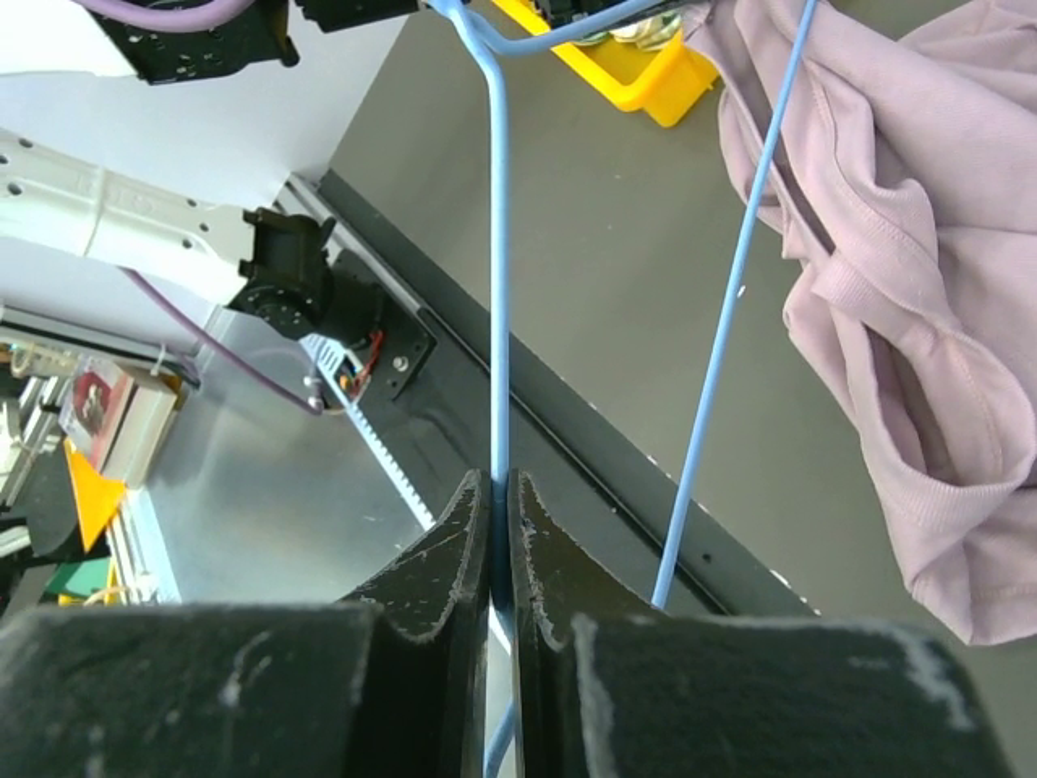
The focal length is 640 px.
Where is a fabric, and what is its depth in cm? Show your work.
Location: (901, 198)
Opposite edges: (898, 42), (898, 563)
Apparent size = 563 - 42 = 521 px
Physical size ≈ 23.0 cm
Distance from the camera = focal length · physical size / apparent size = 640 · 23.0 / 521 = 28.3 cm
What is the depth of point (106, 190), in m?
0.422
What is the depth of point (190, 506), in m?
0.793
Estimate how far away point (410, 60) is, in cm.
68.7
